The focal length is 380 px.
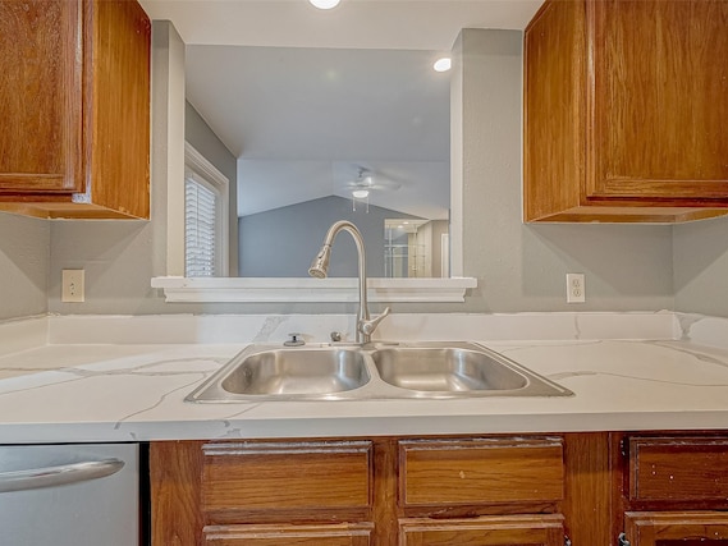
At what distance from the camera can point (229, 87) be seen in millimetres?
1890

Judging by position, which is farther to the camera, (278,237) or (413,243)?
(278,237)

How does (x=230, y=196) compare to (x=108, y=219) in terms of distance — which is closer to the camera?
(x=108, y=219)

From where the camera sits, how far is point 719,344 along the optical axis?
1.26m

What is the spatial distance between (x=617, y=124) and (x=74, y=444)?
1.46 m

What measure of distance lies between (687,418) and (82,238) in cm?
170

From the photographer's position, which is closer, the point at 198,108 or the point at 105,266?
the point at 105,266

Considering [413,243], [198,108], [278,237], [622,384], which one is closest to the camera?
[622,384]

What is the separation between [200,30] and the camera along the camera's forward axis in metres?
1.31

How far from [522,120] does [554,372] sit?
0.90 metres

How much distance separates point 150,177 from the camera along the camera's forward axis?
127 centimetres

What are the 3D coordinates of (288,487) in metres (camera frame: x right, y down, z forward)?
(-0.14, 0.39, 0.67)

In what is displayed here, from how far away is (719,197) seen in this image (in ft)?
3.64

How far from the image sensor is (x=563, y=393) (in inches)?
31.2

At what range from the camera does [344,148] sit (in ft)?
8.83

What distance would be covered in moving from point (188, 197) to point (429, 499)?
209 centimetres

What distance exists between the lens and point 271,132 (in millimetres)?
2410

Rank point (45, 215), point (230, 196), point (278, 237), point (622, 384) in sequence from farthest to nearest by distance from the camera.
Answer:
point (278, 237), point (230, 196), point (45, 215), point (622, 384)

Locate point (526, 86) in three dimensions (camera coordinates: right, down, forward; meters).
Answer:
(0.57, -0.66, 1.36)

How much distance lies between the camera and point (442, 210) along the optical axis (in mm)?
3224

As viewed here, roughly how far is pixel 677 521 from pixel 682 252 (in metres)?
1.00

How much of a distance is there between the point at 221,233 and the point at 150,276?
1.42 m

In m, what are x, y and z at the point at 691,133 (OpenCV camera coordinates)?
(0.91, -0.39, 1.09)
